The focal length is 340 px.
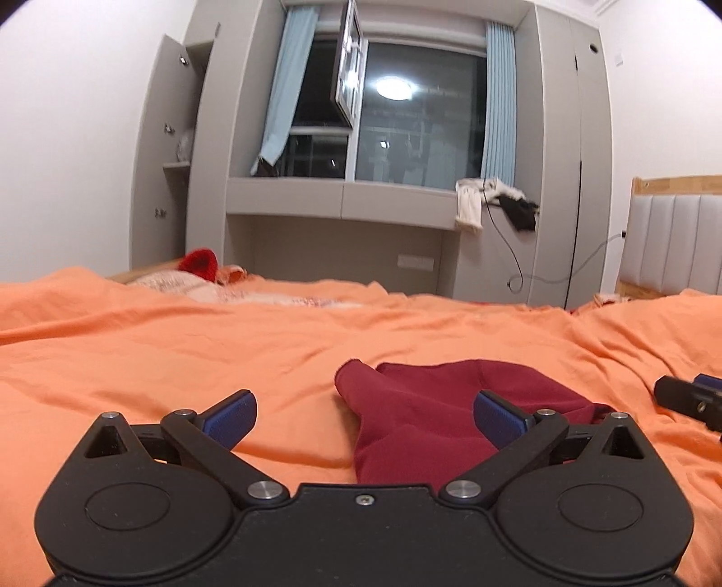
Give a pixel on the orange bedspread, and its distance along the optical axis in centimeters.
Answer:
(180, 352), 43.4 centimeters

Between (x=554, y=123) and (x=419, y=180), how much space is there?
47.05 inches

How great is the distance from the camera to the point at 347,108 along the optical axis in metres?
2.074

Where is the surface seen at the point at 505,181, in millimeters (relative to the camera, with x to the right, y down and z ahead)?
(975, -922, 2128)

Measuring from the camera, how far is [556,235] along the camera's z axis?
177.1 centimetres

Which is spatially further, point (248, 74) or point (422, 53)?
point (422, 53)

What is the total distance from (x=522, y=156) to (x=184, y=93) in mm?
2424

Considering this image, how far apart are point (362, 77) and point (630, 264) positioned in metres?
2.322

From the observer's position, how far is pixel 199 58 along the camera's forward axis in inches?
68.33

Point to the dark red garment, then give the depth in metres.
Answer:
(432, 415), 0.282 metres

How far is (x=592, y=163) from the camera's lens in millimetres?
1650

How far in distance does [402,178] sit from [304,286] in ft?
5.453

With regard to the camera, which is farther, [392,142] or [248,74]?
[392,142]

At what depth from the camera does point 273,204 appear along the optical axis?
72.24 inches

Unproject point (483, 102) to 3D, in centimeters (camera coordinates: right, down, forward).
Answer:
(98.9, -178.7, 236.9)

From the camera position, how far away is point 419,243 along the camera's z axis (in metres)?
2.361

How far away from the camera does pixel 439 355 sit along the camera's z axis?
1.700 ft

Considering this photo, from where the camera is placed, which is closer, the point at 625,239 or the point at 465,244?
the point at 625,239

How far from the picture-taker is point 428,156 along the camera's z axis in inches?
98.68
